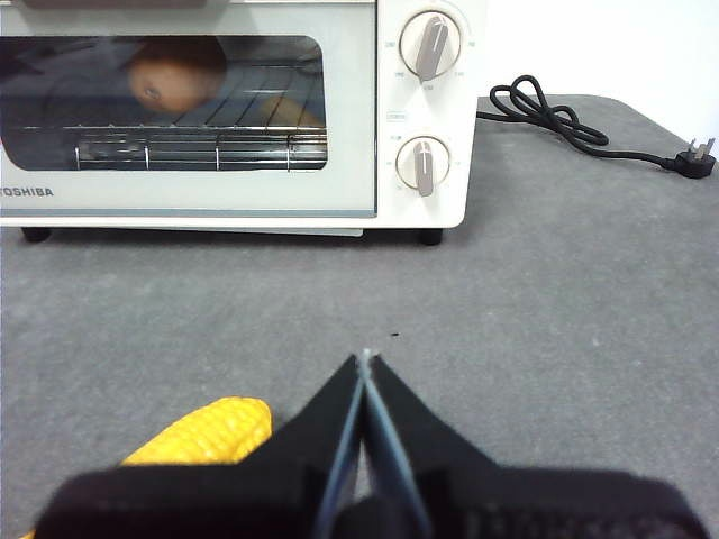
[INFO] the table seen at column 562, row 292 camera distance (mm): 354
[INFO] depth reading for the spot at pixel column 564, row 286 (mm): 359
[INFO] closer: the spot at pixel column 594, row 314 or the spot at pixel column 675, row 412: spot at pixel column 675, row 412
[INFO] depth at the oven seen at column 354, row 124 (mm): 333
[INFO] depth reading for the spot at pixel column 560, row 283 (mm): 363
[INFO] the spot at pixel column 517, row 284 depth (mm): 362
